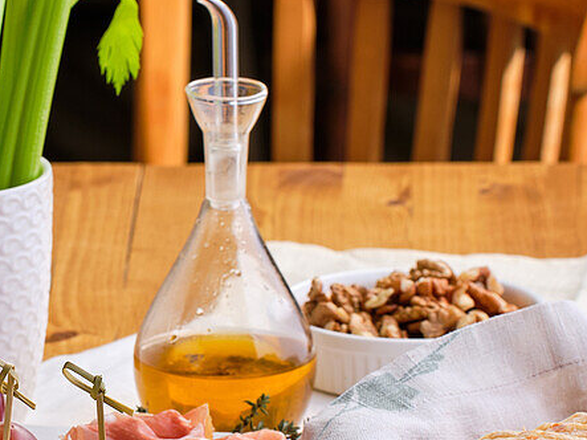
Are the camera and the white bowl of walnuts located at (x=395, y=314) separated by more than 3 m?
No.

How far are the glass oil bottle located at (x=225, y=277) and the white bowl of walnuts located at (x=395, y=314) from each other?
0.14 m.

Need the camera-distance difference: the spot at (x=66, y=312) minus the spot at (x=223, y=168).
0.26 m.

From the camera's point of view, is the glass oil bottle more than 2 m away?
No.

